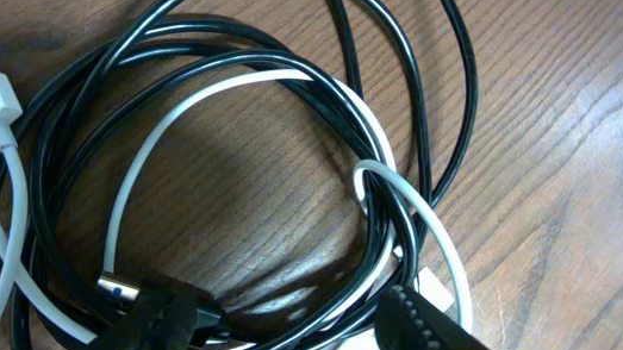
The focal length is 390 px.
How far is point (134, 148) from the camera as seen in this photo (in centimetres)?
12.3

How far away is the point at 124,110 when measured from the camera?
0.12m

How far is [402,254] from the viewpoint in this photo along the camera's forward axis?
0.488 feet

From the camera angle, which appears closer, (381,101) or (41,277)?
(41,277)

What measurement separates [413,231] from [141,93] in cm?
10.2

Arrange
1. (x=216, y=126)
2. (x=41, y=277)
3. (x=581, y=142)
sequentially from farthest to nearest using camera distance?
1. (x=581, y=142)
2. (x=216, y=126)
3. (x=41, y=277)

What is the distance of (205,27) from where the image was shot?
0.13 m

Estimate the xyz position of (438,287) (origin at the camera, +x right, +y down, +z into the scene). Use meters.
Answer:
(0.054, 0.048, 0.168)

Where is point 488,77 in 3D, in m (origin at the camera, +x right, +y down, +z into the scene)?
(0.082, -0.045, 0.183)

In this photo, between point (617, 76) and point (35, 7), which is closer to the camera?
point (35, 7)

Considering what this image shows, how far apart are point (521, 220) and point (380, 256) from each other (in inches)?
3.44

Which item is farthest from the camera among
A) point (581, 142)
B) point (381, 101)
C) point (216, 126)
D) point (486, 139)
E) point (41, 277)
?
point (581, 142)

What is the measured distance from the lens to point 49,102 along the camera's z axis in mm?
109

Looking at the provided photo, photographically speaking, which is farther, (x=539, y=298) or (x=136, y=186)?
(x=539, y=298)

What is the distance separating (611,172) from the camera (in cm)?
21.4

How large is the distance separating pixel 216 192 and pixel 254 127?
0.088ft

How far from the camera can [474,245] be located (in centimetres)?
17.7

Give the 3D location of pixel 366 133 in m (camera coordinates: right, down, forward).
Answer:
(0.019, -0.014, 0.137)

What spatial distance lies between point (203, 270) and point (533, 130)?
16.6cm

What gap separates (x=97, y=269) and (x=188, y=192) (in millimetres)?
37

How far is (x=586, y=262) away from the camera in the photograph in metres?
0.20

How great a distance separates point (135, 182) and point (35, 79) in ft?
0.14

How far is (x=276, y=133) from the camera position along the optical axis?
14.2 centimetres
